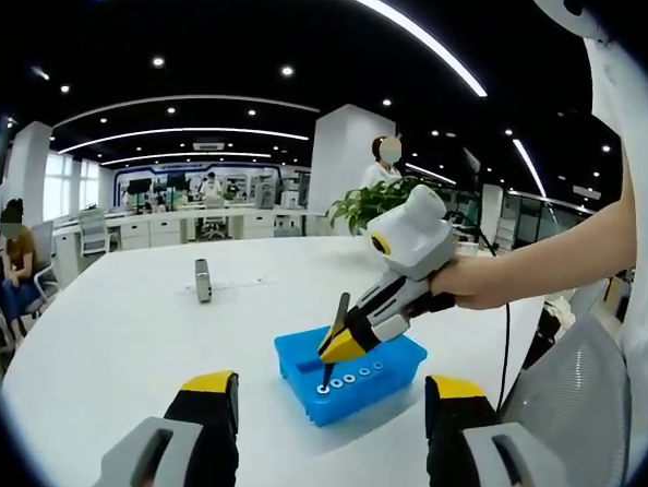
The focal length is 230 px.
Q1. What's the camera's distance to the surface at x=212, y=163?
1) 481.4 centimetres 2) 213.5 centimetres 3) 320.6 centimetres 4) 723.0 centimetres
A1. 1) 481.4 centimetres

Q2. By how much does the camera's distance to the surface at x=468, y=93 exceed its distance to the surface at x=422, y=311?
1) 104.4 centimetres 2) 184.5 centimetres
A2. 2) 184.5 centimetres

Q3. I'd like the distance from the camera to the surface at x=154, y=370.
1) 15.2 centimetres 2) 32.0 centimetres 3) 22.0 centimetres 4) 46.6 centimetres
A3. 3) 22.0 centimetres

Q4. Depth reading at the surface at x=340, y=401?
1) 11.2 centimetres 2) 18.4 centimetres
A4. 2) 18.4 centimetres

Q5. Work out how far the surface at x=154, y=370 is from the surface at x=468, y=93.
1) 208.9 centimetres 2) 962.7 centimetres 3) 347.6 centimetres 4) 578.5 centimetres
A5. 3) 347.6 centimetres

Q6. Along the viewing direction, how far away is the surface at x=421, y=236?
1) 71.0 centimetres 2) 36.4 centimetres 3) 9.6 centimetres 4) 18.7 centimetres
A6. 4) 18.7 centimetres

